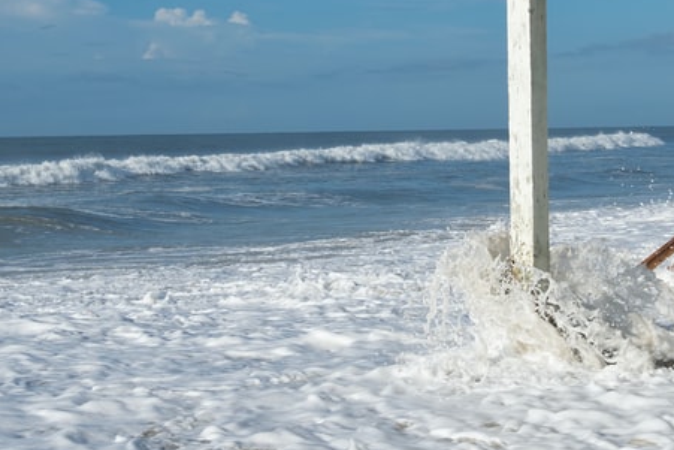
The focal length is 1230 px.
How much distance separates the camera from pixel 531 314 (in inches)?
325

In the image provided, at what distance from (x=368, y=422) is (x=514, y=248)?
1783 mm

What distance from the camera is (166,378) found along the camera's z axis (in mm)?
9017

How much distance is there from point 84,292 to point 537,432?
907 centimetres

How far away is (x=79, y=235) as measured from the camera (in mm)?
23702

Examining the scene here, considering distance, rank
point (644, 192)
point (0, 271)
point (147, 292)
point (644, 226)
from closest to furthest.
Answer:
1. point (147, 292)
2. point (0, 271)
3. point (644, 226)
4. point (644, 192)

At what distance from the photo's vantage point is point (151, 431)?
24.1 feet

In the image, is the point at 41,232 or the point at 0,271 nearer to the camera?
the point at 0,271

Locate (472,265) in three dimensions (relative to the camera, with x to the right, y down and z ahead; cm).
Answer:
(92, 27, 834)

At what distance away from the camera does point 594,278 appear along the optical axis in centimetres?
858

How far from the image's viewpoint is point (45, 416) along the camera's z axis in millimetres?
7834

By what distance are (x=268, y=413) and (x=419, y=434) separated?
1.19 metres

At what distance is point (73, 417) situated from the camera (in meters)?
7.76

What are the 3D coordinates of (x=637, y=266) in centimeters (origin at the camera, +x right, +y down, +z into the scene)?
(216, 30, 887)

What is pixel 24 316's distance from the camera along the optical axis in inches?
496

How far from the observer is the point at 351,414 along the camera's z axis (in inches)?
294

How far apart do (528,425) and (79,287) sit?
9462 mm

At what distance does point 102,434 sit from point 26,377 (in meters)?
2.21

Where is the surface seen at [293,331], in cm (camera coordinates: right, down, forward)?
(-38, 93, 1109)

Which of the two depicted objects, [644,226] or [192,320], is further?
[644,226]

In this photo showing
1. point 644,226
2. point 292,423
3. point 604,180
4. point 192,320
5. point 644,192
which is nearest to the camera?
point 292,423

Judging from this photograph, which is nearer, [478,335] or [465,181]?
[478,335]

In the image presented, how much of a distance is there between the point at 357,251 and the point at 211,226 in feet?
23.0
